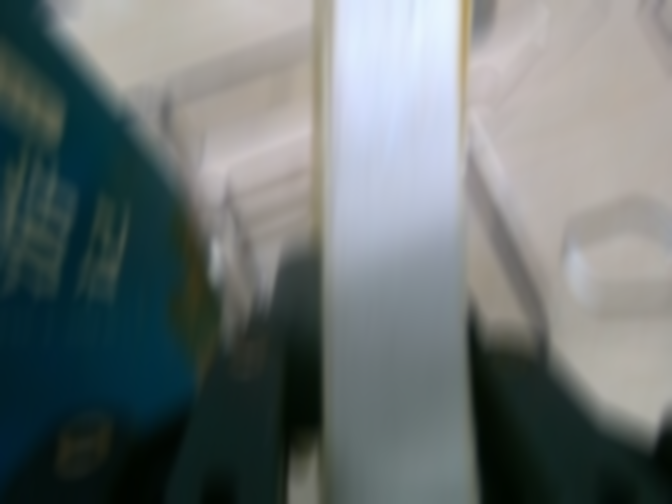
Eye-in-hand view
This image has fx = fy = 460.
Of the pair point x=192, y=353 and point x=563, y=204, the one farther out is point x=563, y=204.
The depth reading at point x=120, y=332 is 13.3 cm.
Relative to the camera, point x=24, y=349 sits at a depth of 8.7 cm.
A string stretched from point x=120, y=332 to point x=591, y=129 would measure 30.6 cm.
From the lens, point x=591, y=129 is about 30.5 cm away.
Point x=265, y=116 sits 17.4 cm from the camera.
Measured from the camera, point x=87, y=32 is 27.6 cm away.
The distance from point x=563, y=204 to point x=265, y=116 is 21.1 cm.
